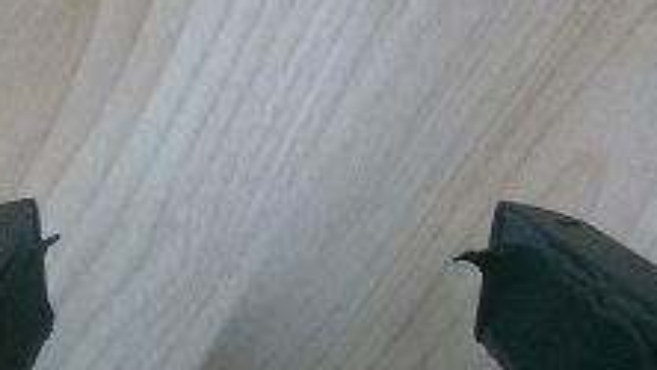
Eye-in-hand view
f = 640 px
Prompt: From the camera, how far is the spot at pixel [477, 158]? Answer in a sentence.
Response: As far as I can tell, the spot at pixel [477, 158] is 0.138 meters from the camera.

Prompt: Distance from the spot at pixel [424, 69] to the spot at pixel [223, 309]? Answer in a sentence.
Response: A string stretched from the spot at pixel [223, 309] to the spot at pixel [424, 69] would measure 0.067 meters.

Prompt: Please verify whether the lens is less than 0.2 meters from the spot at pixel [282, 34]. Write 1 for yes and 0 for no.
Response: 1

